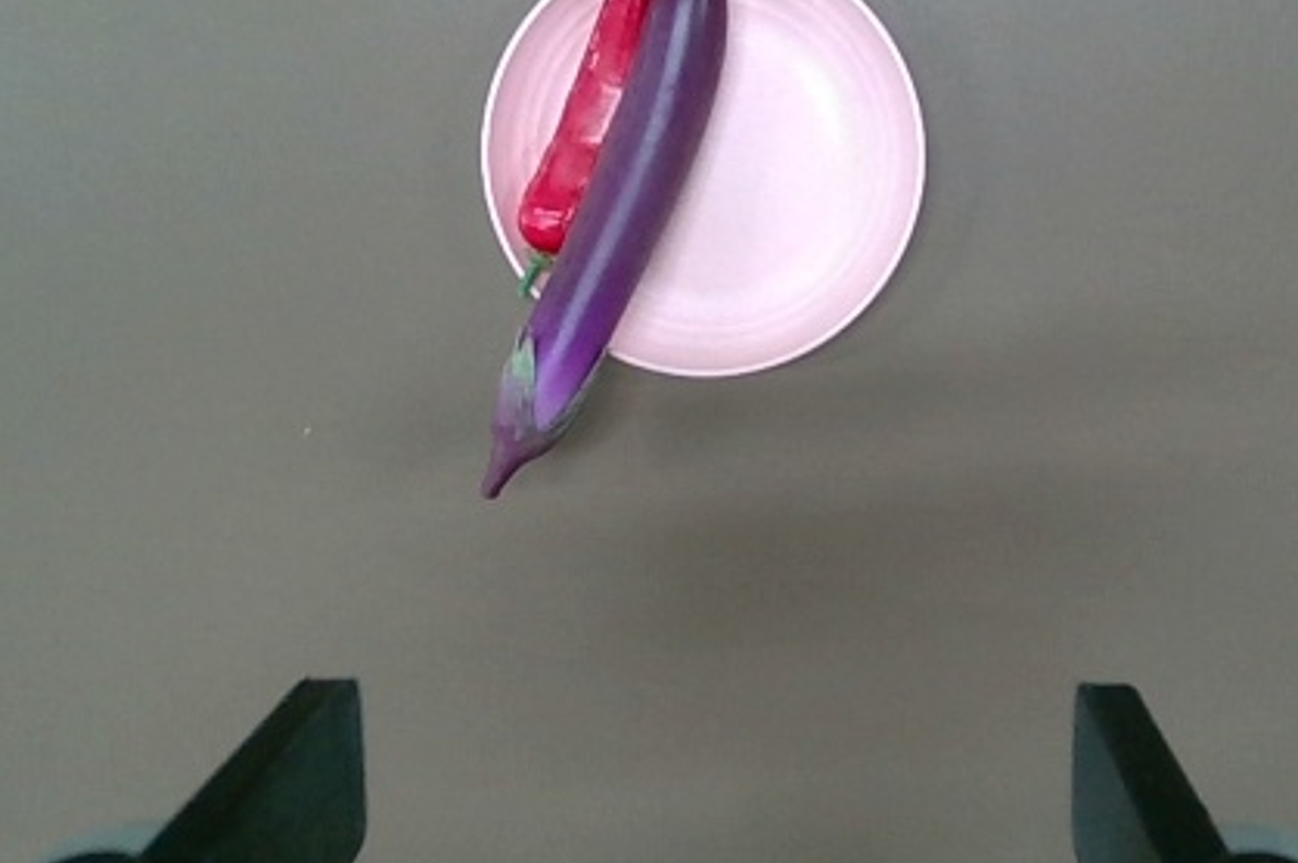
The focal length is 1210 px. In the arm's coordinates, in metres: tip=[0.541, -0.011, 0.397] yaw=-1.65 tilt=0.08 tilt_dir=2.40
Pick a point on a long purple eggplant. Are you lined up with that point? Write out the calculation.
Long purple eggplant: pixel (681, 54)
Spot straight below the gripper: (818, 262)
Offset right in the image ≈ -0.055 m
Offset up in the image ≈ 0.094 m
Image right, in the arm's axes = (cos(yaw), sin(yaw)) = (cos(-1.65), sin(-1.65)) = (-0.079, -0.997)
Image up, in the arm's axes = (-sin(yaw), cos(yaw)) = (0.997, -0.079)
Move = offset right × image right + offset up × image up = -0.055 × (-0.079, -0.997) + 0.094 × (0.997, -0.079) = (0.098, 0.047) m
Goal = tip + move = (0.541, -0.011) + (0.098, 0.047) = (0.639, 0.036) m
Length of the move = √(0.098² + 0.047²) = 0.109 m
Lined up (within 0.02 m)? 0.109 ≥ 0.02, so no
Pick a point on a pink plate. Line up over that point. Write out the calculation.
Pink plate: pixel (799, 209)
Spot straight below the gripper: (818, 262)
Offset right in the image ≈ -0.008 m
Offset up in the image ≈ 0.023 m
Image right, in the arm's axes = (cos(yaw), sin(yaw)) = (cos(-1.65), sin(-1.65)) = (-0.079, -0.997)
Image up, in the arm's axes = (-sin(yaw), cos(yaw)) = (0.997, -0.079)
Move = offset right × image right + offset up × image up = -0.008 × (-0.079, -0.997) + 0.023 × (0.997, -0.079) = (0.024, 0.006) m
Goal = tip + move = (0.541, -0.011) + (0.024, 0.006) = (0.565, -0.005) m
Length of the move = √(0.024² + 0.006²) = 0.025 m
Lined up to begin with (within 0.02 m)? 0.025 ≥ 0.02, so no
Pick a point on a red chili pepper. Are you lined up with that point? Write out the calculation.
Red chili pepper: pixel (563, 172)
Spot straight below the gripper: (818, 262)
Offset right in the image ≈ -0.111 m
Offset up in the image ≈ 0.044 m
Image right, in the arm's axes = (cos(yaw), sin(yaw)) = (cos(-1.65), sin(-1.65)) = (-0.079, -0.997)
Image up, in the arm's axes = (-sin(yaw), cos(yaw)) = (0.997, -0.079)
Move = offset right × image right + offset up × image up = -0.111 × (-0.079, -0.997) + 0.044 × (0.997, -0.079) = (0.053, 0.107) m
Goal = tip + move = (0.541, -0.011) + (0.053, 0.107) = (0.594, 0.096) m
Length of the move = √(0.053² + 0.107²) = 0.119 m
Lined up (within 0.02 m)? 0.119 ≥ 0.02, so no
